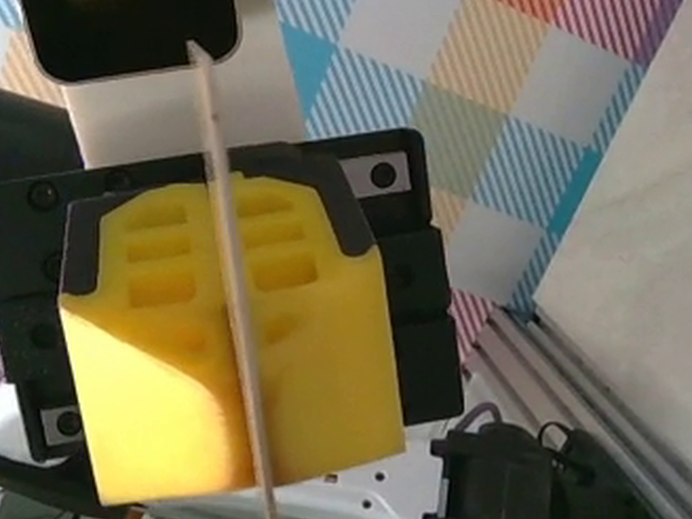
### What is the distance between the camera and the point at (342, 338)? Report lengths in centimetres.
11.8 centimetres

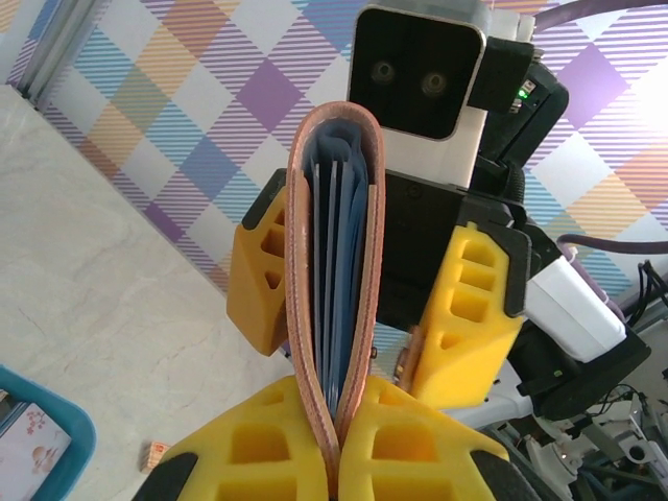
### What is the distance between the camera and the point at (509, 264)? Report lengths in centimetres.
13.3 centimetres

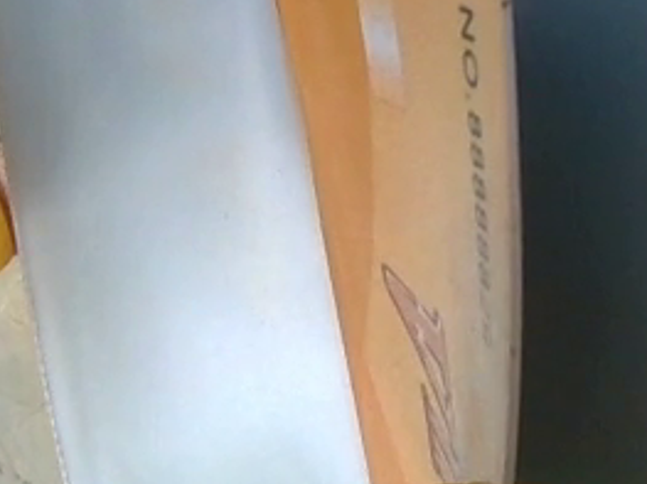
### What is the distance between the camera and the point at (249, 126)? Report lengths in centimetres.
11.2 centimetres

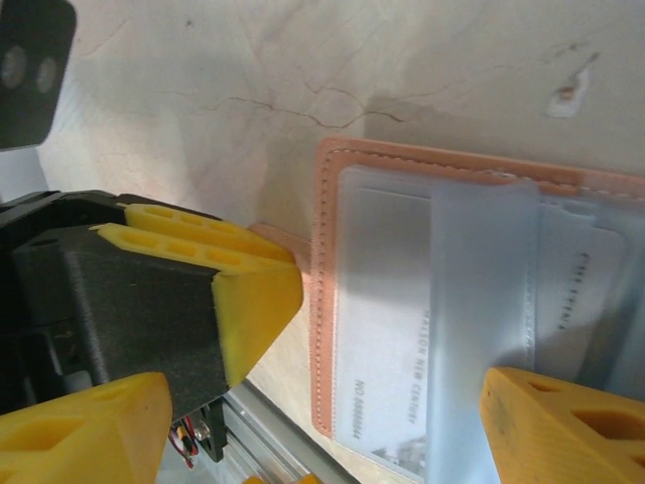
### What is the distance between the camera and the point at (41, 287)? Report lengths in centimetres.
9.6 centimetres

